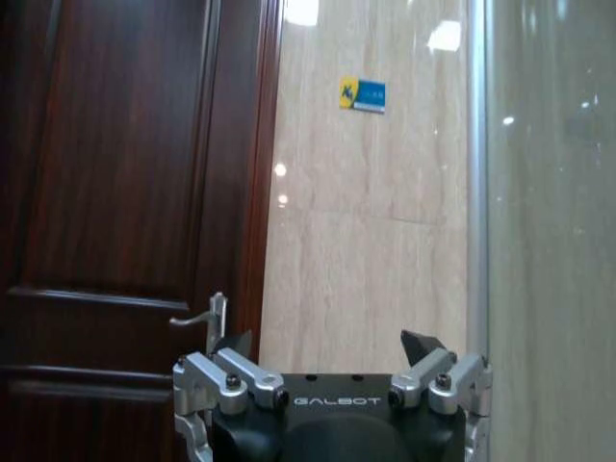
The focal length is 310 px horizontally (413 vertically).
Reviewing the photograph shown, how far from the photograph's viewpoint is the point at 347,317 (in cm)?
74.8

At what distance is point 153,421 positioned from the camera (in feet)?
2.536

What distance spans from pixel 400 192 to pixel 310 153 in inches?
9.50

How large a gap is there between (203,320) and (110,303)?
25.2 centimetres

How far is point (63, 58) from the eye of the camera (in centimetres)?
84.7

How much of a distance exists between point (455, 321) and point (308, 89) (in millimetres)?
574

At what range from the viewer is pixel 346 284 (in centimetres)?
75.7

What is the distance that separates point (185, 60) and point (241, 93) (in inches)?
6.79

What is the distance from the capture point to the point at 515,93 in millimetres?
784

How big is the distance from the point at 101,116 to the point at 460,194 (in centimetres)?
96.9

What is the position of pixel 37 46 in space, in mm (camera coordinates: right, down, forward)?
(-740, -389, 842)

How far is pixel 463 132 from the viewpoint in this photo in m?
0.830

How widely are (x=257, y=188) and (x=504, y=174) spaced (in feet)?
2.000

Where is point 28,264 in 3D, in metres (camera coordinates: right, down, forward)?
(-0.713, 0.048, 0.785)

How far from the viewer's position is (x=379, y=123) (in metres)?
0.812

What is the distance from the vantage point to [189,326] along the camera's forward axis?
0.804m

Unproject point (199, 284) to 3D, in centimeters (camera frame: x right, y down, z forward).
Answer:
(-29.1, 9.0, 82.0)

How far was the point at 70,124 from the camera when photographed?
83.0 centimetres
